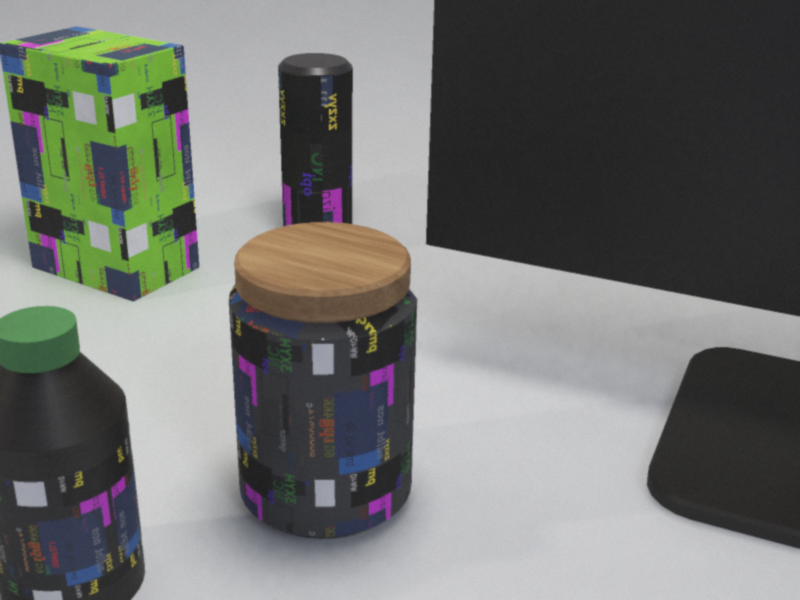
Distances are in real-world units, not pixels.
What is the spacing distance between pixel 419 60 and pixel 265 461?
93.1 cm

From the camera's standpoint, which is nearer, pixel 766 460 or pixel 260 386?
pixel 260 386

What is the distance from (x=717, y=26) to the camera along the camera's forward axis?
476mm

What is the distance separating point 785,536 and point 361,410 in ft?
0.672

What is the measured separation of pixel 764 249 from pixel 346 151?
0.339 meters

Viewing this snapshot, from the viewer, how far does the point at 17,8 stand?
5.082 ft

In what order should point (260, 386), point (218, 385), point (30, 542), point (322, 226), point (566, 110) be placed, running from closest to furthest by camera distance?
point (30, 542) → point (260, 386) → point (322, 226) → point (566, 110) → point (218, 385)

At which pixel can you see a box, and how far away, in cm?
(103, 157), 65.0 cm

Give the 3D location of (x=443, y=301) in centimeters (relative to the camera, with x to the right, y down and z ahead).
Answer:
(2.9, 0.1, 69.9)

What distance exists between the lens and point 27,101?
66.9 centimetres

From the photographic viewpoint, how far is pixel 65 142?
664 mm

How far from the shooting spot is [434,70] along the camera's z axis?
1.775 feet

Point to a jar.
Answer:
(323,377)

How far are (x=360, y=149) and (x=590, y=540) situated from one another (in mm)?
580

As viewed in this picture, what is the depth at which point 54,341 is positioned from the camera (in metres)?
0.385

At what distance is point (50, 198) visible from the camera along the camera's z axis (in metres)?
0.693

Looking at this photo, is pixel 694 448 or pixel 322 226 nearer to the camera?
pixel 322 226

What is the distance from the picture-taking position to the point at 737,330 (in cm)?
67.0

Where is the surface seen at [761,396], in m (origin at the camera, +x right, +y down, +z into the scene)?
(0.201, 0.054, 0.578)
